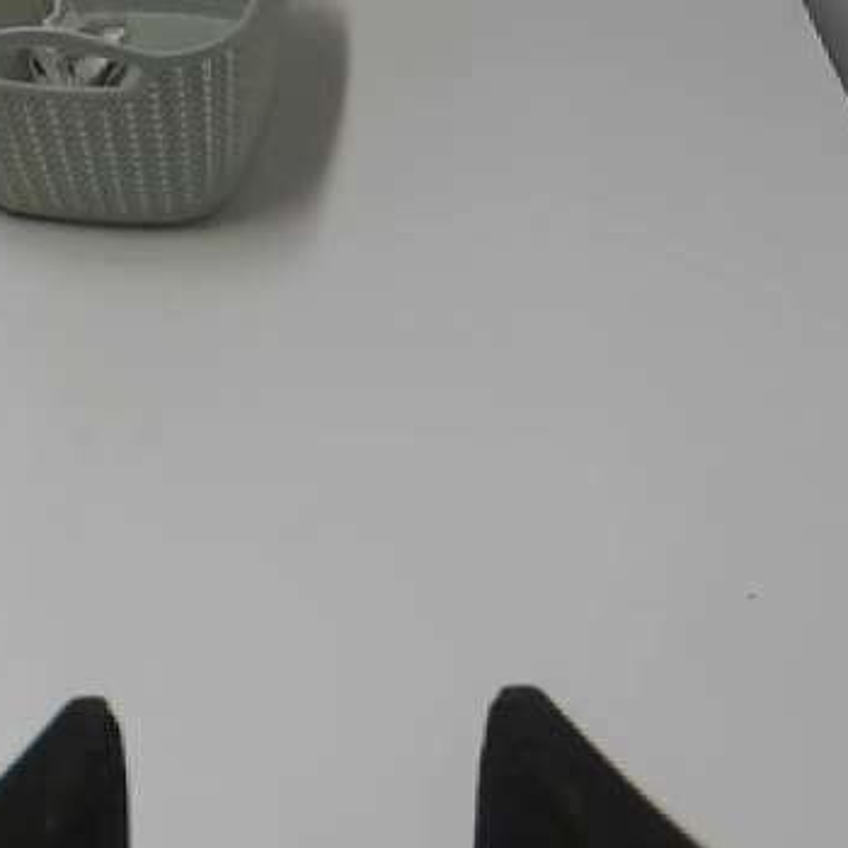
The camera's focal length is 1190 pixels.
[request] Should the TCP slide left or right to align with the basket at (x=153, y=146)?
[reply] Left.
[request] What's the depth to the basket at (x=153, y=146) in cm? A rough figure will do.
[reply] 49 centimeters.
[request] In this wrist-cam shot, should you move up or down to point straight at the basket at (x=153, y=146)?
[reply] Up.
